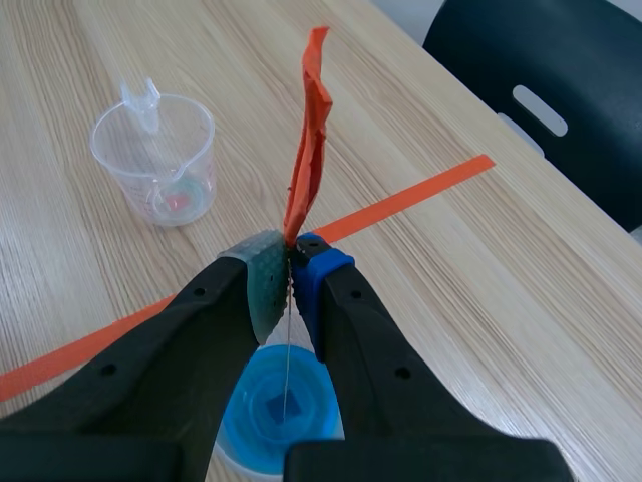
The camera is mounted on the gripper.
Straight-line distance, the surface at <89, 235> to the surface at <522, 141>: 47.4 cm.
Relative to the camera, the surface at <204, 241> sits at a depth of 35.8 cm.
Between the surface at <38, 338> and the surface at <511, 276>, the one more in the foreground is the surface at <38, 338>.
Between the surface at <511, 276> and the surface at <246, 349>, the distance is 32.9 cm.
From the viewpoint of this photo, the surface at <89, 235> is 35.0 cm away.
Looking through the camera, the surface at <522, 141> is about 46.5 cm away.
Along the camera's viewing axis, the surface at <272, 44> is 51.3 cm out.
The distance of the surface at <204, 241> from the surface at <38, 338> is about 14.7 cm.
